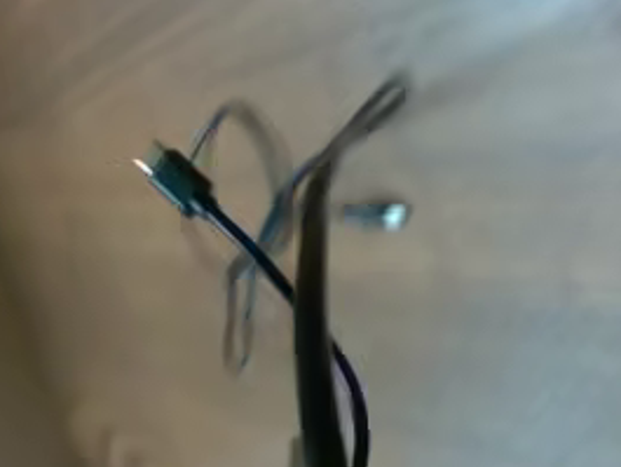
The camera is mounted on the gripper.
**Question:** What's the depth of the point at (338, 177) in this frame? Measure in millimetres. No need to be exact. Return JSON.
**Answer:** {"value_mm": 339}

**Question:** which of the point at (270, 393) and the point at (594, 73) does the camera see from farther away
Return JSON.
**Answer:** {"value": "point at (270, 393)"}

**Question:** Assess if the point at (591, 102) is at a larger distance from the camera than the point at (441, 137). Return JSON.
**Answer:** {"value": false}

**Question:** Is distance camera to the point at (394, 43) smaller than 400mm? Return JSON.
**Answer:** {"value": true}

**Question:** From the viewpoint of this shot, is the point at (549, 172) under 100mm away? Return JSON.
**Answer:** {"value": false}

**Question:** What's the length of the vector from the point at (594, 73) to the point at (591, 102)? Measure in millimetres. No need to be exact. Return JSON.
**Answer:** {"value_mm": 9}

